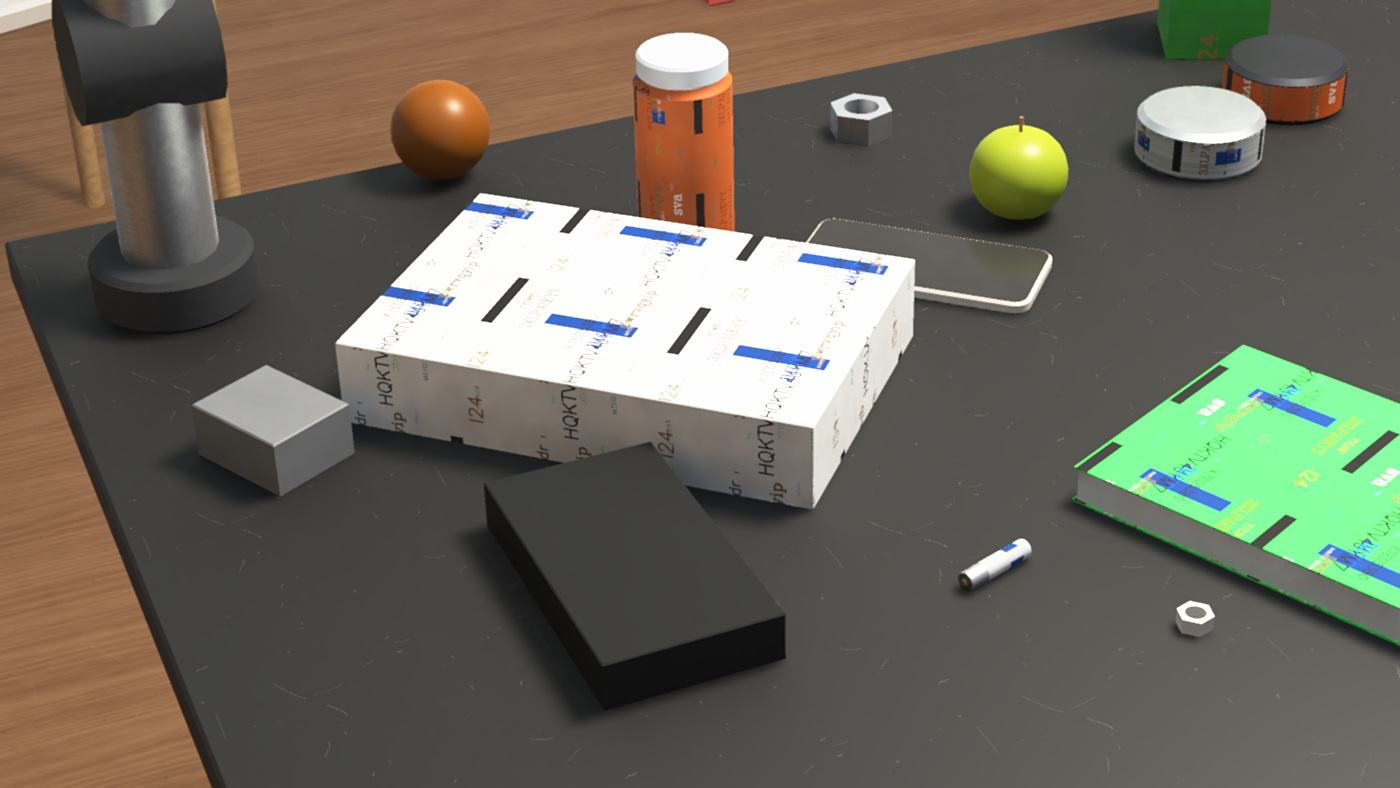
Distance of pixel <593, 223> from the lens?
A) 1.45 m
B) 2.56 m
C) 4.53 m
D) 8.03 m
Answer:
A
What's the depth of the phone located at <949, 264> in this frame?
A) 1.48 m
B) 2.88 m
Answer:
A
Between the ball located at <440, 129> and the nut located at <861, 120>, how far is it?
A) 0.47 m
B) 0.29 m
Answer:
B
Who is nearer to the camera, the nut located at <861, 120> or pixel <889, 474>?
A) pixel <889, 474>
B) the nut located at <861, 120>
Answer:
A
how far pixel <736, 461> from pixel <1118, 383>
A) 0.25 m
B) 0.14 m
Answer:
A
